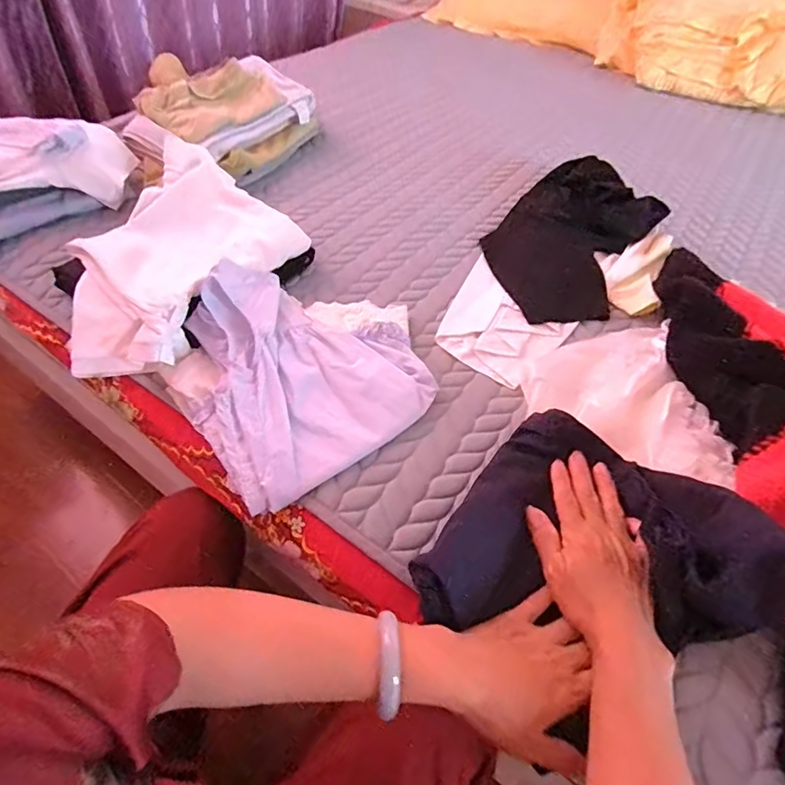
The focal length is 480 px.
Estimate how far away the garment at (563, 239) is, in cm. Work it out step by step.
Endpoints: (654, 196), (530, 324)
Physical span ≈ 27.2 cm
Apparent span = √((654 − 530)² + (324 − 196)²) = 178 px
Depth = focal length × physical span ÷ apparent span = 480 × 27.2 ÷ 178 = 73.3 cm
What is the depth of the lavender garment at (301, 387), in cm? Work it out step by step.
Endpoints: (222, 262), (354, 465)
Physical span ≈ 27.5 cm
Apparent span = √((354 − 222)² + (465 − 262)²) = 242 px
Depth = focal length × physical span ÷ apparent span = 480 × 27.5 ÷ 242 = 54.5 cm
